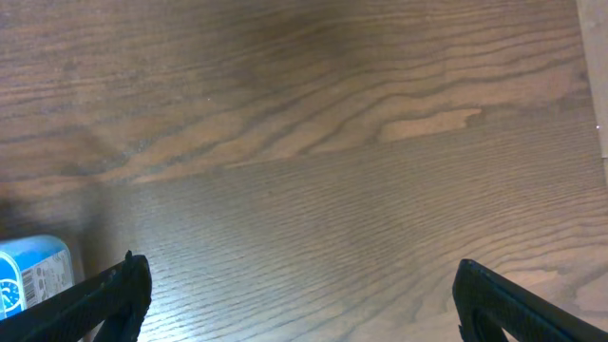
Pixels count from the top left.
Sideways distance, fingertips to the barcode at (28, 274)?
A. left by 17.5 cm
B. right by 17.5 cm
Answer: A.
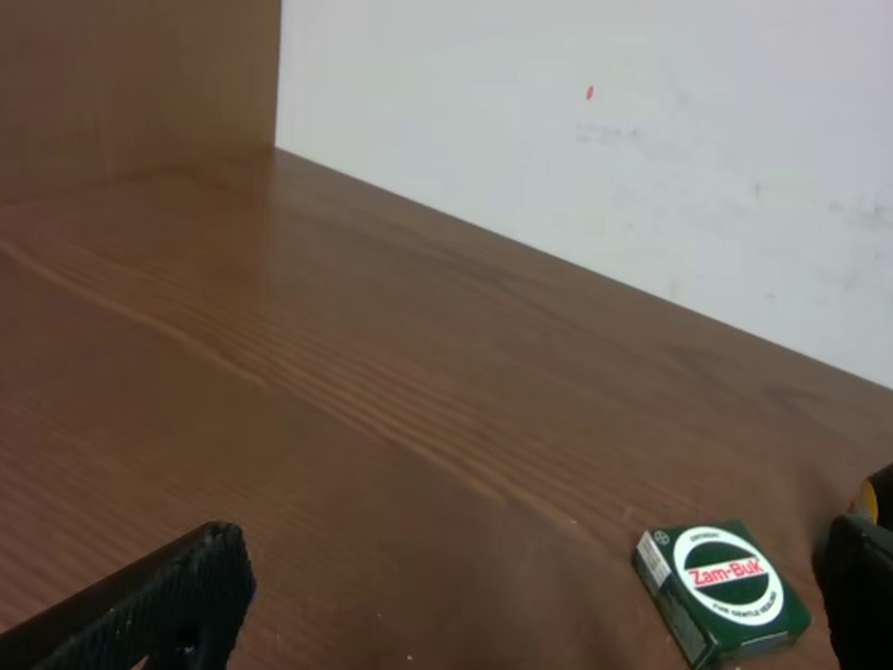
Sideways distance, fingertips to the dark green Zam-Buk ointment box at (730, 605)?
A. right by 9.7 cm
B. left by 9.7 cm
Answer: A.
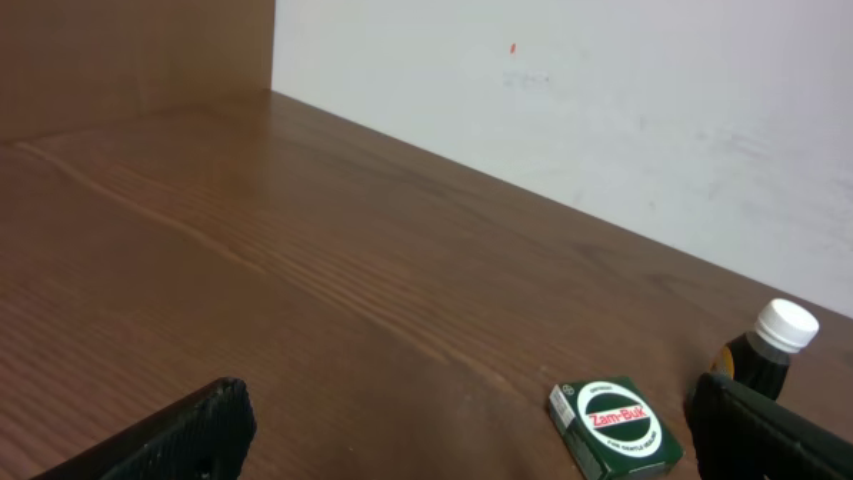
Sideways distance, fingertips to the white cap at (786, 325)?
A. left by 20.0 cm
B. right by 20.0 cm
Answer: B.
